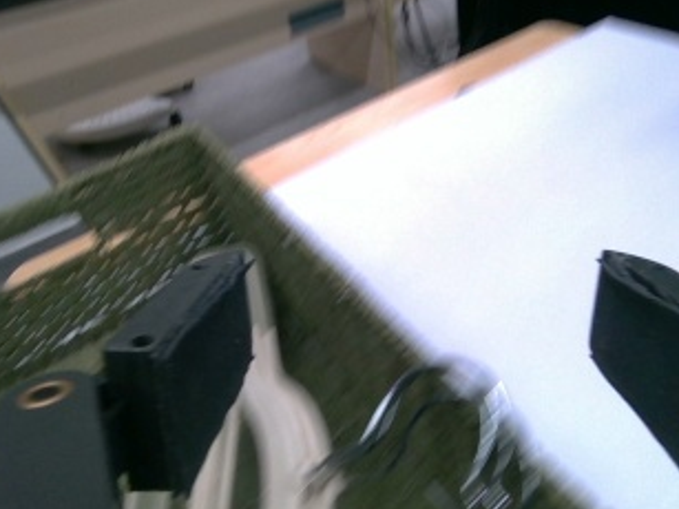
distance from camera to the point at (36, 237): 1.40 m
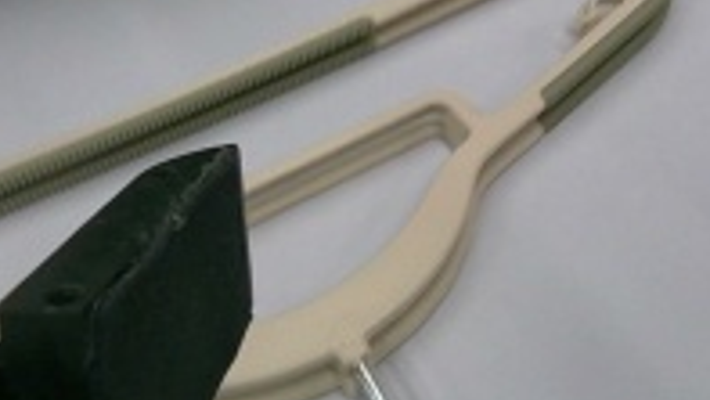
distance from camera to the point at (117, 351): 0.07 m
